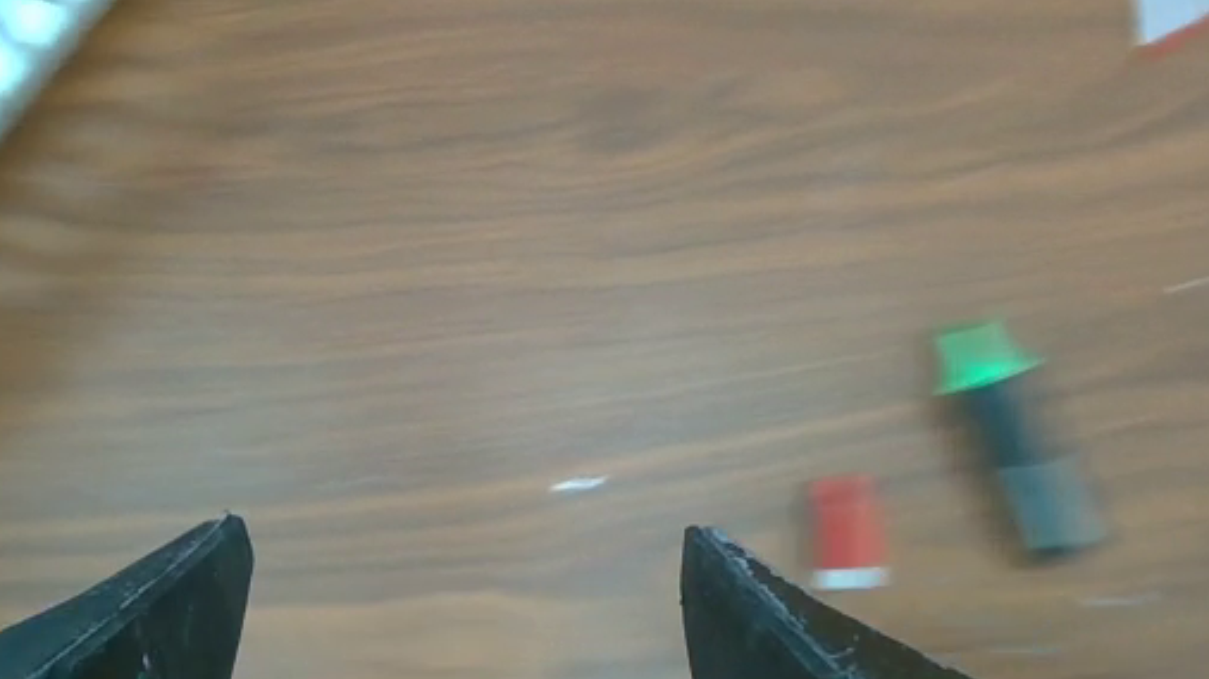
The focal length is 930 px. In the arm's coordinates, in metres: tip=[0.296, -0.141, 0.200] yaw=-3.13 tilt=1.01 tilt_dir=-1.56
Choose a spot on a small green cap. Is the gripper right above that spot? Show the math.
Small green cap: pixel (978, 356)
Going straight down, the gripper lands at: (482, 550)
Gap right in the picture ≈ 0.193 m
Gap up in the picture ≈ 0.075 m
Picture right, in the arm's axes = (cos(yaw), sin(yaw)) = (cos(-3.13), sin(-3.13)) = (-1.000, -0.012)
Picture up, in the arm's axes = (-sin(yaw), cos(yaw)) = (0.012, -1.000)
Move = gap right * picture right + gap up * picture up = 0.193 * (-1.000, -0.012) + 0.075 * (0.012, -1.000) = (-0.192, -0.077) m
New position = tip + move = (0.296, -0.141) + (-0.192, -0.077) = (0.104, -0.218) m
Length of the move = sqrt((-0.192)^2 + (-0.077)^2) = 0.207 m
Lined up (within 0.02 m)? 0.207 >= 0.02, so no
